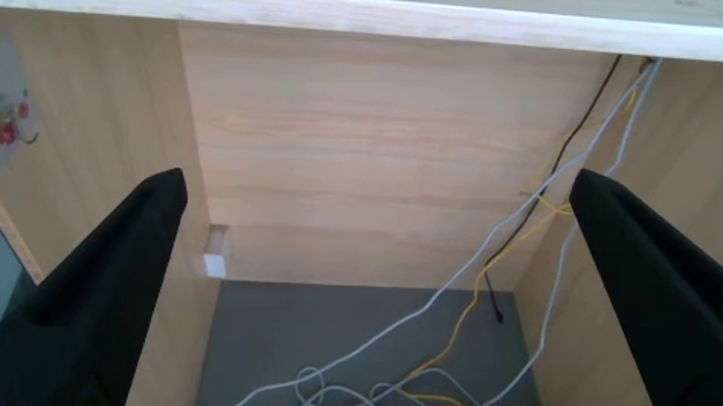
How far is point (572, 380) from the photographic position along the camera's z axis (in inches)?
39.48

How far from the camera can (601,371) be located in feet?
3.000

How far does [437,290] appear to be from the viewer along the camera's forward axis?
125.9cm

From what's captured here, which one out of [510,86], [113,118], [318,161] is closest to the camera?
[113,118]

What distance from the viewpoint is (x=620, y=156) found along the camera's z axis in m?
0.883

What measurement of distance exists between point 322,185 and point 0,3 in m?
0.768

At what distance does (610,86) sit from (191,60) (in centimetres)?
67.8

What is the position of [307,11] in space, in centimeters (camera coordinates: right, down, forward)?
(-2.7, -9.5, 25.9)

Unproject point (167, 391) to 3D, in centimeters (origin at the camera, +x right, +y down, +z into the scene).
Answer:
(-31.3, 30.6, 82.6)

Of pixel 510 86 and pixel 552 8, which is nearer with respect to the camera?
pixel 552 8

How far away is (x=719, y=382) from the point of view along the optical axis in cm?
8.0

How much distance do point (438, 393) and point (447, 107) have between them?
0.602 m

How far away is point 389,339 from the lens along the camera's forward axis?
1164 mm

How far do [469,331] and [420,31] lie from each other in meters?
1.027

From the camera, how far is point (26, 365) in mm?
75

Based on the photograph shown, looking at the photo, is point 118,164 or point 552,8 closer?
point 552,8

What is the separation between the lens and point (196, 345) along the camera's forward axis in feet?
3.301

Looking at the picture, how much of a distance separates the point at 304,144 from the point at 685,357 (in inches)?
34.41

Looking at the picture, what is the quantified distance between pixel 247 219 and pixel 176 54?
401 millimetres

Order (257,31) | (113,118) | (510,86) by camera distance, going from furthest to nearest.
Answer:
(510,86), (257,31), (113,118)

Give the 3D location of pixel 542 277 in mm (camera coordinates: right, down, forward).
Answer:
(393, 164, 1133)

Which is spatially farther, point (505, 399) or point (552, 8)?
point (505, 399)

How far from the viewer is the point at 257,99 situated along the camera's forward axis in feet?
2.847
